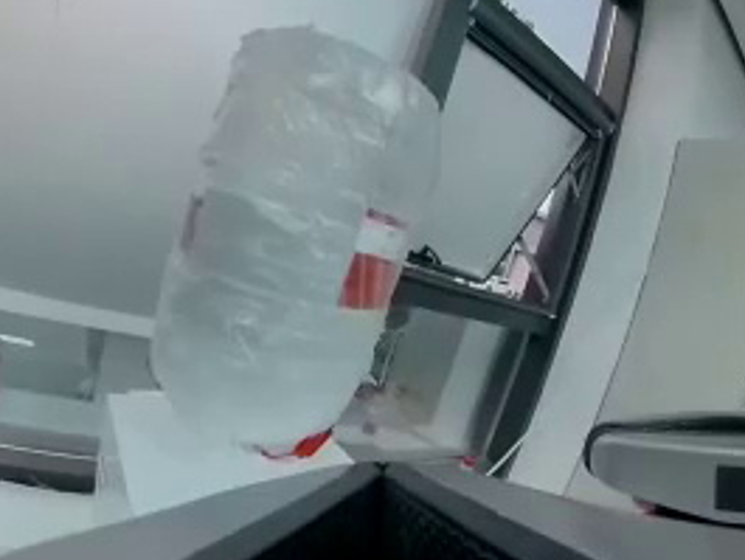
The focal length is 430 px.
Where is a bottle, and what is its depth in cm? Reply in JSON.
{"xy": [299, 234], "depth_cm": 38.9}
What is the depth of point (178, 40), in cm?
81.6
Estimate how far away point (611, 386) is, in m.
1.394
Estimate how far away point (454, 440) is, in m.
1.746
